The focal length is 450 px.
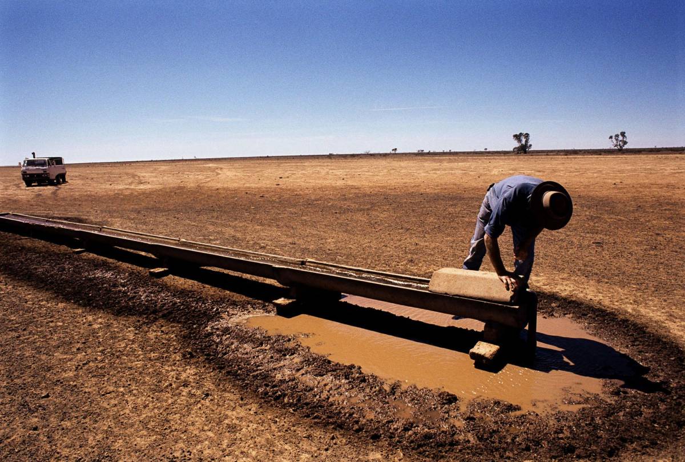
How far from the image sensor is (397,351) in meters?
4.39

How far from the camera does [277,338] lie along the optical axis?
4.70 meters

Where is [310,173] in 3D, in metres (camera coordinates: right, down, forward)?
(-2.13, -3.88, 30.08)

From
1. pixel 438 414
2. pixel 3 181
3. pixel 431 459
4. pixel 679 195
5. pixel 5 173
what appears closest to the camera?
pixel 431 459

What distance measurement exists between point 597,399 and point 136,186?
26141mm

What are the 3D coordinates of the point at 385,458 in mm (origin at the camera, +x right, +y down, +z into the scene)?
(269, 1439, 2832)

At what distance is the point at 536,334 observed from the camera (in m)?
4.58

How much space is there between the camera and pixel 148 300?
5.95 meters

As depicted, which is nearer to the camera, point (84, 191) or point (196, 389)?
point (196, 389)

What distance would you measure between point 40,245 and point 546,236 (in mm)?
10584

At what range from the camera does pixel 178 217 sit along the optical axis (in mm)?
13211

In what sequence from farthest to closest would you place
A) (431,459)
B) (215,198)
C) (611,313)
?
1. (215,198)
2. (611,313)
3. (431,459)

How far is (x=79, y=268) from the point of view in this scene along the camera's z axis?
24.9ft

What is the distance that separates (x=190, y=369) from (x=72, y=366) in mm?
1111

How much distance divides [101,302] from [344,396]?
156 inches

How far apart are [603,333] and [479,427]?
7.53ft

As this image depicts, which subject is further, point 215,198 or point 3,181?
point 3,181

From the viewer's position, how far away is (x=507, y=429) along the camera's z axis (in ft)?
10.2

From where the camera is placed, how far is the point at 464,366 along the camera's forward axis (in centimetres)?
404

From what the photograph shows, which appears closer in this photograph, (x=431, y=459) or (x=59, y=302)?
(x=431, y=459)

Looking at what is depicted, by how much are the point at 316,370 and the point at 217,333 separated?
1.40m

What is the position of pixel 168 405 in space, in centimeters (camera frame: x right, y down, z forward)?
(-135, 135, 347)

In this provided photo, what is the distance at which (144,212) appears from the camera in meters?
14.7
